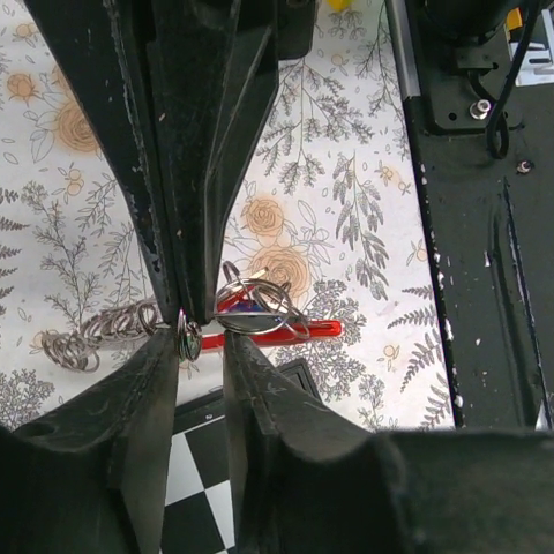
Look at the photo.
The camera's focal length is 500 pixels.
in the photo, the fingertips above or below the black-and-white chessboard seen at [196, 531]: above
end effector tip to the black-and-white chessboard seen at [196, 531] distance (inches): 7.4
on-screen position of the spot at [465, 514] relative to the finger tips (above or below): below
